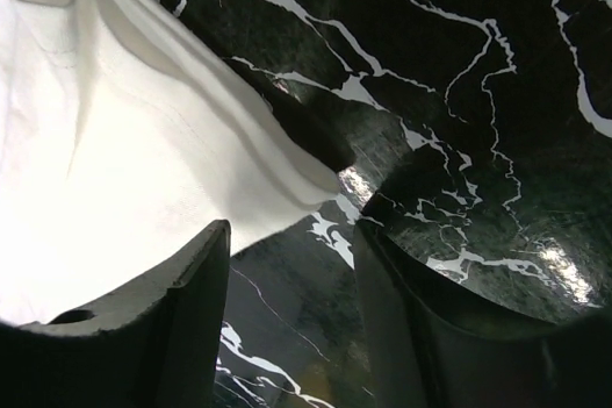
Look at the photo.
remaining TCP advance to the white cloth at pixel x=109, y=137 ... 3 cm
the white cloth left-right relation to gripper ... Left
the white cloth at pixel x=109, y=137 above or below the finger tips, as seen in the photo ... Above
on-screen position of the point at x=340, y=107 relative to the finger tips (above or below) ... Above
